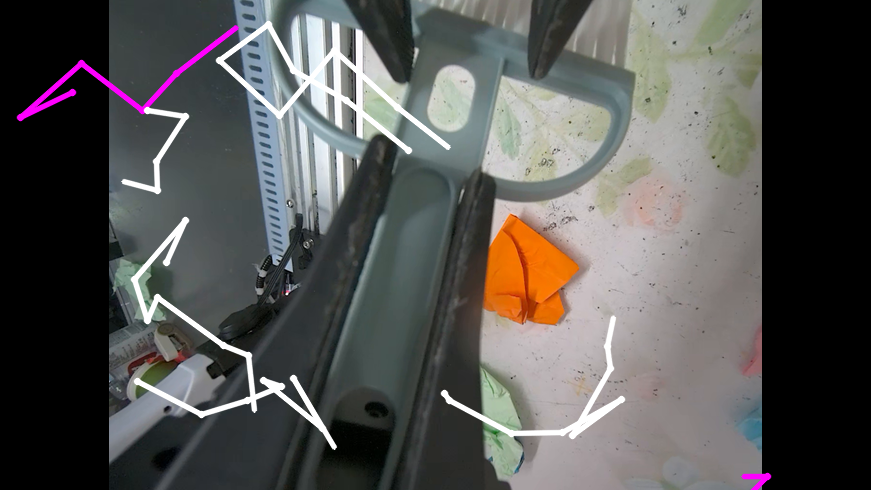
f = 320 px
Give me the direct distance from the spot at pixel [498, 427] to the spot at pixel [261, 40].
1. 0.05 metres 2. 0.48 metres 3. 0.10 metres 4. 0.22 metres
2. 0.48 metres
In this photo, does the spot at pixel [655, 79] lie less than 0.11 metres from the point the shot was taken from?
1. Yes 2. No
2. No
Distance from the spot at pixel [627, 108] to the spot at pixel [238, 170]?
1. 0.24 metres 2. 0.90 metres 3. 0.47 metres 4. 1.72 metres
3. 0.47 metres
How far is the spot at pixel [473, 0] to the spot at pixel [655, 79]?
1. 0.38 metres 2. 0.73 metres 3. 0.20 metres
3. 0.20 metres
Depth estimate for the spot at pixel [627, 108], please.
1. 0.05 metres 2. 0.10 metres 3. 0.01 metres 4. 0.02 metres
2. 0.10 metres
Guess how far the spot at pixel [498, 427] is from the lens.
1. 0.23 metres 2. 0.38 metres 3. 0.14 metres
2. 0.38 metres
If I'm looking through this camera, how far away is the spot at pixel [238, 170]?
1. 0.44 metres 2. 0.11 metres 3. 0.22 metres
1. 0.44 metres
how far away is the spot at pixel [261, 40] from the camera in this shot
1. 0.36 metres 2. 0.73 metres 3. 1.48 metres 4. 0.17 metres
1. 0.36 metres
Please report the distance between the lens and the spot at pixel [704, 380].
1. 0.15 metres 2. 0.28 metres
2. 0.28 metres
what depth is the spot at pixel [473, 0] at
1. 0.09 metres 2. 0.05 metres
1. 0.09 metres
